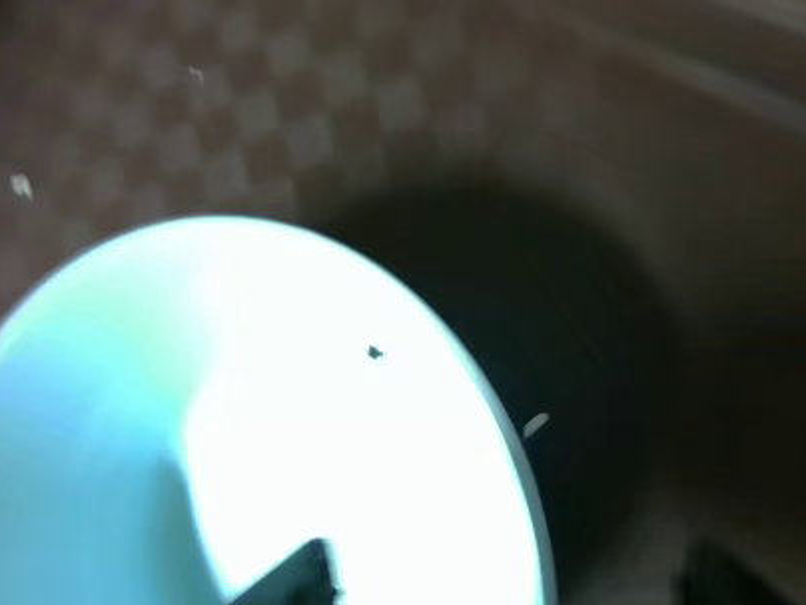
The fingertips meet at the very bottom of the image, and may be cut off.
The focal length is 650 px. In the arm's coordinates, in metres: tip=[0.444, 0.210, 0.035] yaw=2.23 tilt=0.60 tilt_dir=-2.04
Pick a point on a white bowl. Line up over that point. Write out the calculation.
White bowl: at (184, 428)
Going straight down, the gripper lands at: (552, 549)
Gap right in the picture ≈ -0.081 m
Gap up in the picture ≈ 0.022 m
Picture right, in the arm's axes = (cos(yaw), sin(yaw)) = (cos(2.23), sin(2.23)) = (-0.612, 0.790)
Picture up, in the arm's axes = (-sin(yaw), cos(yaw)) = (-0.790, -0.612)
Move = gap right × picture right + gap up × picture up = -0.081 × (-0.612, 0.790) + 0.022 × (-0.790, -0.612) = (0.032, -0.077) m
Target = tip + move = (0.444, 0.210) + (0.032, -0.077) = (0.476, 0.133) m
Distance to move = √(0.032² + (-0.077)²) = 0.083 m
Already lined up (within 0.02 m)? 0.083 ≥ 0.02, so no
